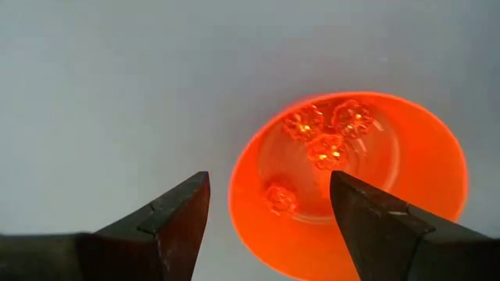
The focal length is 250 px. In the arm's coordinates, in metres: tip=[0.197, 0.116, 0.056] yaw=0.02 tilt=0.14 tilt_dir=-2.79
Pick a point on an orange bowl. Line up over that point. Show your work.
Orange bowl: pixel (426, 168)
Where the gripper would land: (277, 132)
Gap right in the image: about 0.083 m
Gap up in the image: about -0.010 m
Image right, in the arm's axes = (cos(yaw), sin(yaw)) = (cos(0.02), sin(0.02)) = (1.000, 0.020)
Image up, in the arm's axes = (-sin(yaw), cos(yaw)) = (-0.020, 1.000)
Move = gap right * image right + gap up * image up = 0.083 * (1.000, 0.020) + (-0.010) * (-0.020, 1.000) = (0.083, -0.008) m
Goal = tip + move = (0.197, 0.116) + (0.083, -0.008) = (0.280, 0.108) m
Length of the move = sqrt(0.083^2 + (-0.008)^2) = 0.083 m
Lined up already (within 0.02 m)? 0.083 >= 0.02, so no
